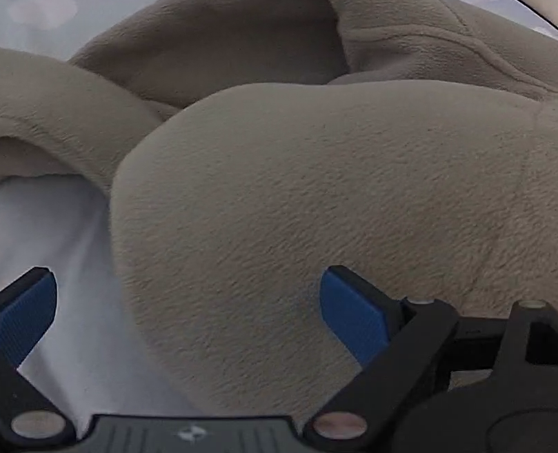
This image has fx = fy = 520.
**Question:** What's the distance from my viewpoint to the spot at 48,106?
Options: 24.2cm | 15.4cm | 9.8cm
**Answer:** 24.2cm

**Question:** Who's farther from the camera here, the spot at 18,127 or the spot at 44,25?
Options: the spot at 18,127 | the spot at 44,25
**Answer:** the spot at 44,25

**Question:** Not the pixel distance, the real one: how far is the spot at 18,127 from the spot at 61,113?
Options: 1.1cm | 2.3cm
**Answer:** 2.3cm

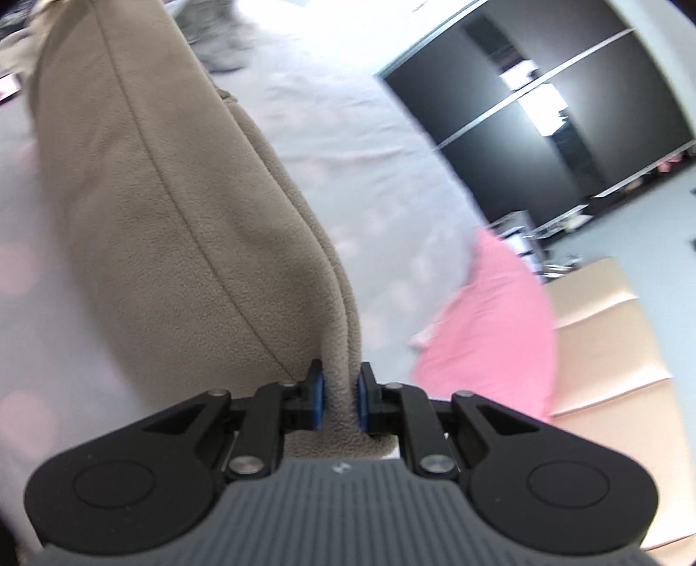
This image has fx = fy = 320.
**Question:** What's the distance from my viewpoint to the spot at 591,417?
Options: 29.7cm | 64.4cm
**Answer:** 64.4cm

**Question:** Who's farther from the camera here, the spot at 304,14 or the spot at 170,267?
Options: the spot at 170,267 | the spot at 304,14
**Answer:** the spot at 304,14

**Question:** Not the pixel distance, the real one: how far is the spot at 399,254 from the spot at 436,294?
Options: 15.5cm | 7.5cm
**Answer:** 15.5cm

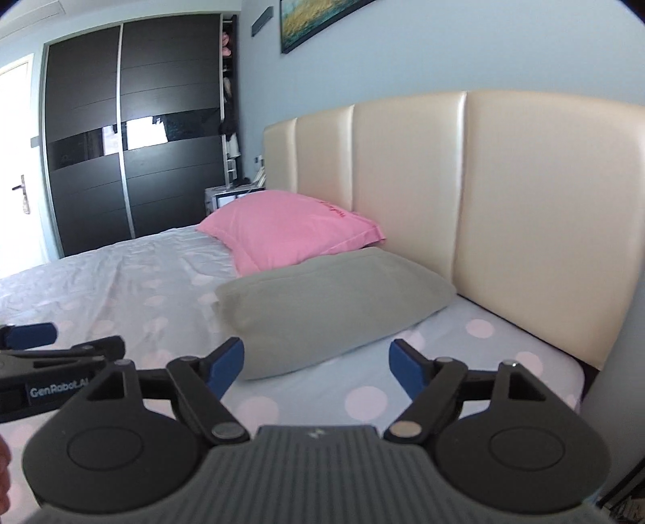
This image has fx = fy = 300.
**Question:** What's the distance from my viewpoint to the spot at 90,215?
Options: 47.7cm | 96.3cm | 194.5cm
**Answer:** 194.5cm

**Question:** Who's farther from the camera here, the spot at 518,283 or the spot at 108,217?
Options: the spot at 518,283 | the spot at 108,217
**Answer:** the spot at 108,217

**Question:** Not the pixel distance, the real one: how far is the spot at 108,217 from the spot at 518,283?
Options: 167.7cm | 270.7cm
**Answer:** 270.7cm

